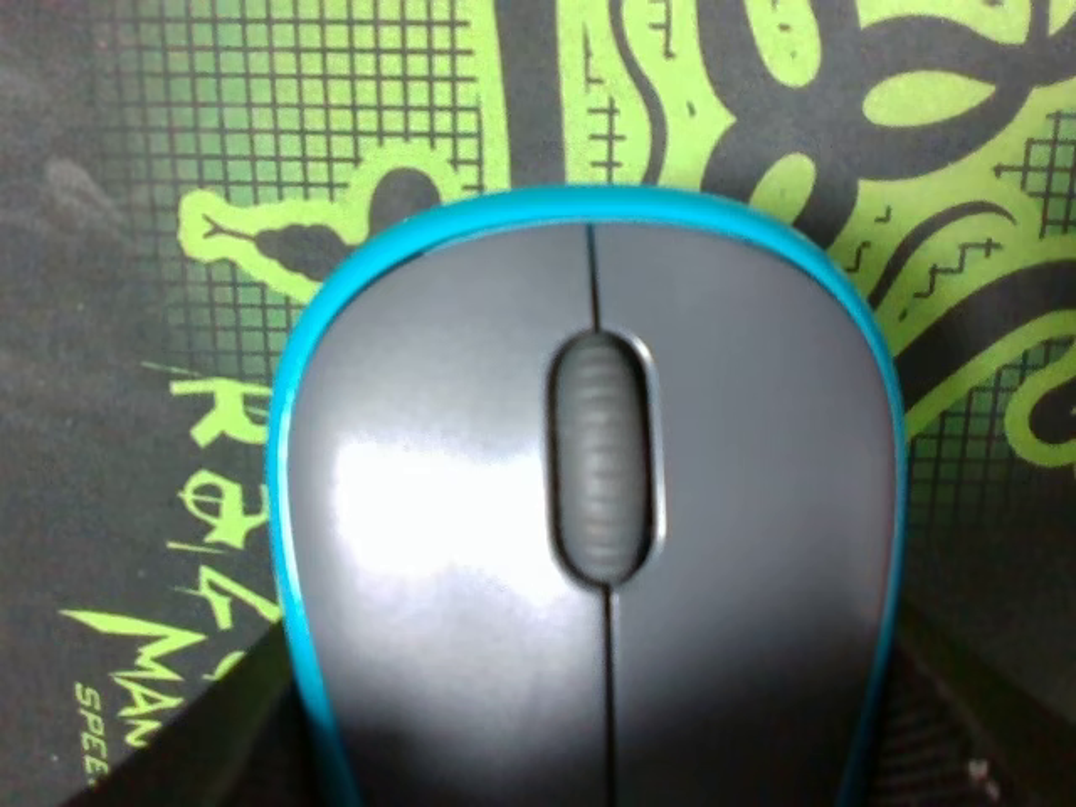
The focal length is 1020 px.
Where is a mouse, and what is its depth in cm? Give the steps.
Location: (584, 446)
Endpoints: (269, 496), (903, 496)
Size in pixels = 903 - 269 = 634 px
Physical size: about 5.3 cm
Distance = focal length * physical size / size in pixels = 1020 * 5.3 / 634 = 8.5 cm
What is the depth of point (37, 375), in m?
0.155
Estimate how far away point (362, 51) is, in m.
0.141
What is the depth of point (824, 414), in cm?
8.4
